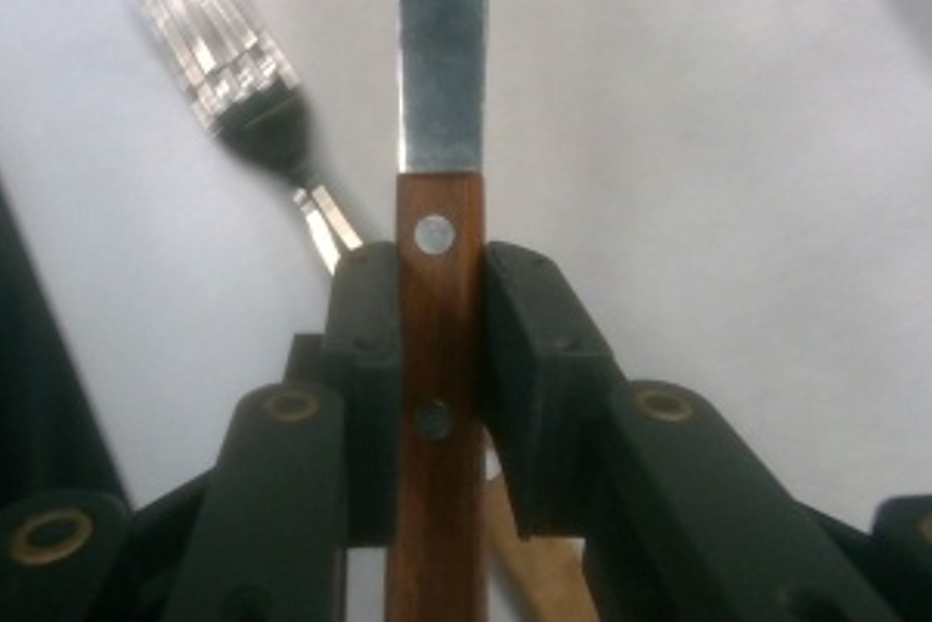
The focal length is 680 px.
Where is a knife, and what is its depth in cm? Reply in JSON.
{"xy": [438, 552], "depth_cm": 8.4}
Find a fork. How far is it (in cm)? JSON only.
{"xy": [227, 60], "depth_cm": 17.1}
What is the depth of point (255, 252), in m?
0.16
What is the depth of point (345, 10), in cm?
17.5
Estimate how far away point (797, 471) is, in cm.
14.8
